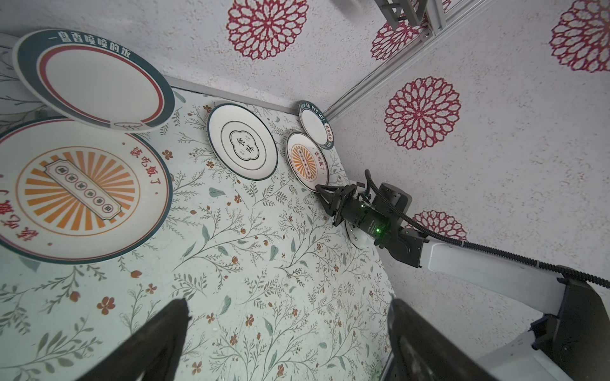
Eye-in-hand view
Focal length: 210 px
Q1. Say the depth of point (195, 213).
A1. 35.8 cm

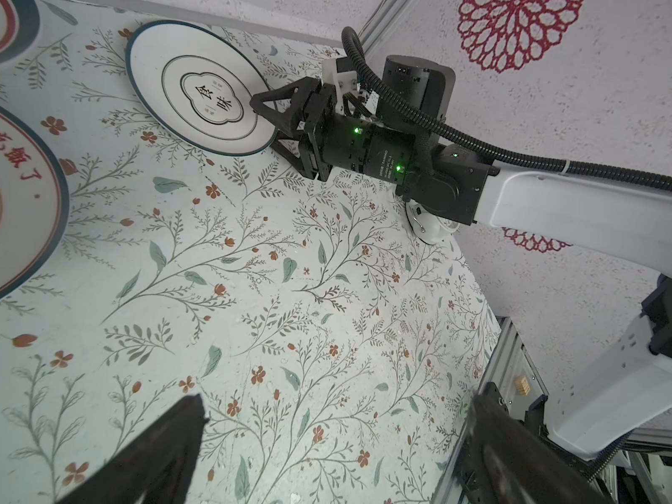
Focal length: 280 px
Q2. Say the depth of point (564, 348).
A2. 66.8 cm

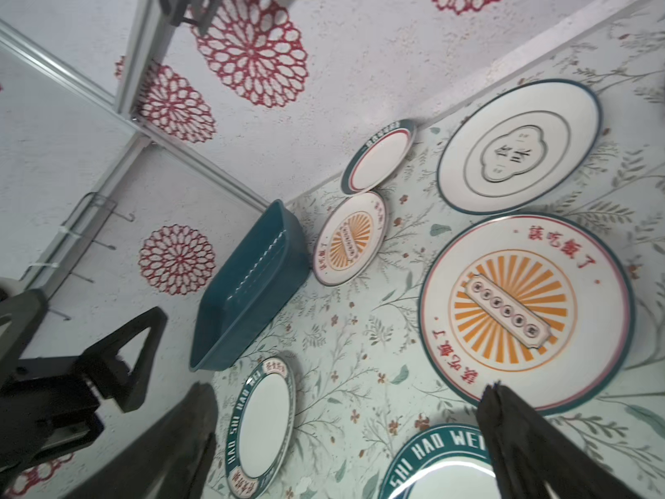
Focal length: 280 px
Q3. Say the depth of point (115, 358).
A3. 26.9 cm

